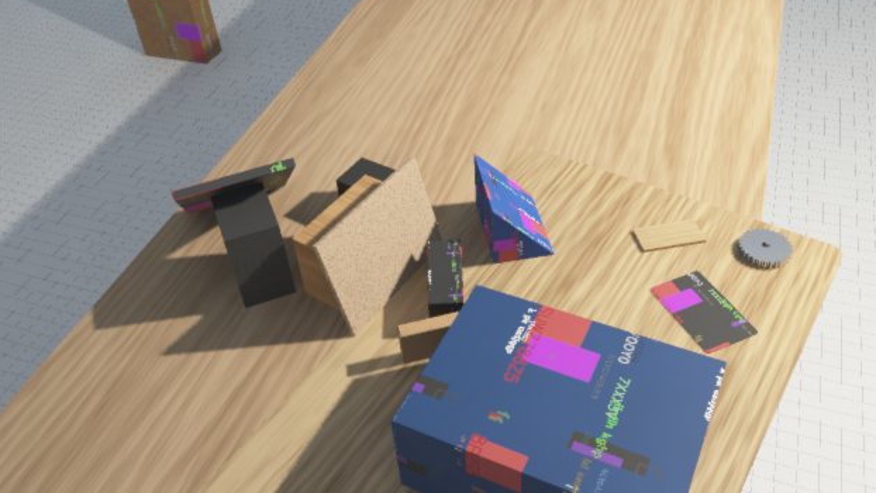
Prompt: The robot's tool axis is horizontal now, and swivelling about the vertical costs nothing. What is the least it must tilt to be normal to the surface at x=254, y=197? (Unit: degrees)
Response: ~90°.

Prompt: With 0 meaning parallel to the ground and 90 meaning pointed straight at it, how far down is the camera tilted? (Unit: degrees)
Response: ~43°.

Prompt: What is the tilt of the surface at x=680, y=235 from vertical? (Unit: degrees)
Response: ~89°.

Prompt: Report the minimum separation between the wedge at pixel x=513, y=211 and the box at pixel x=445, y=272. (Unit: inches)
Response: ~1.2 in.

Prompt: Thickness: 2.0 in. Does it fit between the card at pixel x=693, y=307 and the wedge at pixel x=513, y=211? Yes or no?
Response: Yes.

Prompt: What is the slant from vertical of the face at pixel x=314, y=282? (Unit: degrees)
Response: ~0°.

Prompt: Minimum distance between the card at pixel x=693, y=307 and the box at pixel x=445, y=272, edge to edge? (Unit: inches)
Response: ~6.8 in.

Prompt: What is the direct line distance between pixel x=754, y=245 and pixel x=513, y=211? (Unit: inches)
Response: ~9.0 in.

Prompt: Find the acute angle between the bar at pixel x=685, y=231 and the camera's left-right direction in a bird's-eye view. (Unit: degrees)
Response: ~10°.

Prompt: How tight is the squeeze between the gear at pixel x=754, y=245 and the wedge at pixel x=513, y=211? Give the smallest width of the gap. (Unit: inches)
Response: ~6.8 in.

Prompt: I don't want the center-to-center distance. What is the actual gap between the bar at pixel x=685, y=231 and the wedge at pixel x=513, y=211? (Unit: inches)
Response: ~3.3 in.

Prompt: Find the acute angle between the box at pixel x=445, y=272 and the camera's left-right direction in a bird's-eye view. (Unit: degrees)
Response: ~89°.

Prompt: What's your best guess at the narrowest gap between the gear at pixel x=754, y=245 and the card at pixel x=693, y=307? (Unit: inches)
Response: ~1.8 in.

